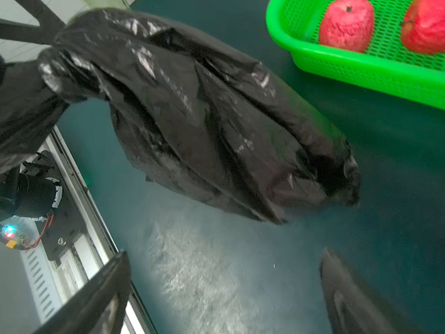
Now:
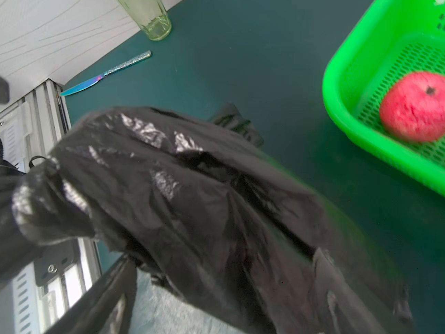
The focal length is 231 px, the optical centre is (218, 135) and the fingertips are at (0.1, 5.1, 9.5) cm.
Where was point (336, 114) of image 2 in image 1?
[276, 36]
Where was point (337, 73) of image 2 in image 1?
[276, 9]
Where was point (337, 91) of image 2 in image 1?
[278, 21]
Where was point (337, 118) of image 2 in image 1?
[280, 40]
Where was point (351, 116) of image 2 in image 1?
[290, 36]
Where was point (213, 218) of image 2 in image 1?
[187, 84]
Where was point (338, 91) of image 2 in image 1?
[279, 21]
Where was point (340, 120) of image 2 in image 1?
[282, 41]
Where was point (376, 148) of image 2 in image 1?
[312, 55]
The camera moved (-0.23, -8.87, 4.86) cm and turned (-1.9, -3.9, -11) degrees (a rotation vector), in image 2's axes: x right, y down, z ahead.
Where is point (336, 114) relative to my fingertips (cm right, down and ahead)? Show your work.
Match in image 1: (276, 36)
Lens distortion: small, but non-square pixels can throw off triangulation
Depth by eye ≈ 24.7 cm
Right of the camera ≈ 12.5 cm
Down from the camera ≈ -2.1 cm
From the fingertips = (right, down, depth) - fingertips = (12.5, -2.1, 24.7) - (0.1, 5.1, 9.5) = (12.4, -7.2, 15.2) cm
Would the fingertips close on that exact spot? no
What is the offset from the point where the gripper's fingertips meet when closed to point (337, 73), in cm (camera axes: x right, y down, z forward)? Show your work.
Match in image 1: (276, 9)
Lens distortion: small, but non-square pixels can throw off triangulation
Depth by eye ≈ 26.4 cm
Right of the camera ≈ 13.6 cm
Down from the camera ≈ -6.5 cm
From the fingertips = (right, down, depth) - fingertips = (13.6, -6.5, 26.4) - (0.1, 5.1, 9.5) = (13.5, -11.6, 16.9) cm
Would the fingertips close on that exact spot? no
